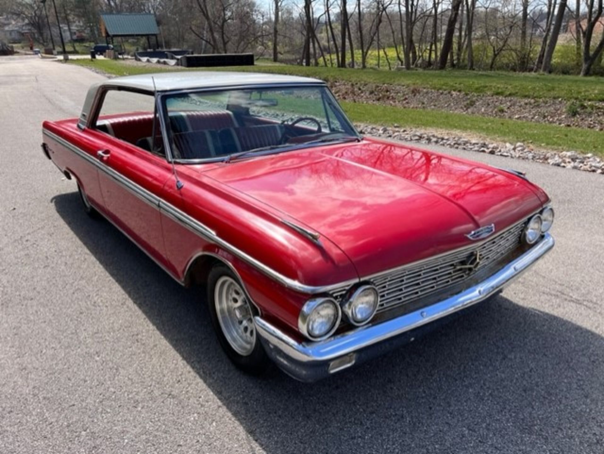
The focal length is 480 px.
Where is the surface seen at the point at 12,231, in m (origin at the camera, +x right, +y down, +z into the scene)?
(-2.90, 0.05, 4.77)

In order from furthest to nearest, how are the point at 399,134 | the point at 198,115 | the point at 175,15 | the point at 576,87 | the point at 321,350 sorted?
the point at 175,15, the point at 576,87, the point at 399,134, the point at 198,115, the point at 321,350

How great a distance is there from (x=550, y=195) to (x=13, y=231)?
5.90 m

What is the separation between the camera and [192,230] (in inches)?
107

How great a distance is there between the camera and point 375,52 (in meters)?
61.5

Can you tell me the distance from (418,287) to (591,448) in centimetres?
105

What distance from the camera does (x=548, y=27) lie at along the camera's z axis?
29.8 meters

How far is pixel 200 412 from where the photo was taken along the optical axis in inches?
96.0

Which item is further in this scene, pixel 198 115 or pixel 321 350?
pixel 198 115

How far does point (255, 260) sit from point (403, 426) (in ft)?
3.58

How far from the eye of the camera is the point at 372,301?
2.16 meters

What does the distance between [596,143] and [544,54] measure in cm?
2181

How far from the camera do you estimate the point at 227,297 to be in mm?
2752

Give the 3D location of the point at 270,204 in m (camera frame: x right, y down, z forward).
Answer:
(-0.17, -0.12, 2.51)

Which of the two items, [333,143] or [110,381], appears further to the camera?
[333,143]

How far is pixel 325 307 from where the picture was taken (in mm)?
2070

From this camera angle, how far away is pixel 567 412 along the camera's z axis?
239 cm

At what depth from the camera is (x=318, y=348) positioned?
206 centimetres

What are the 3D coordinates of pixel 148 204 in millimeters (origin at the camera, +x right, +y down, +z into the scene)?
(-1042, -152, 3234)

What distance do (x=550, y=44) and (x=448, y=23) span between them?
7.42 m

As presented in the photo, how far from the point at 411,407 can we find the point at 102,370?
1.75 meters

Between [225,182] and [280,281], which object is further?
[225,182]

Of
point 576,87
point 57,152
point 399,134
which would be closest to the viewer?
point 57,152
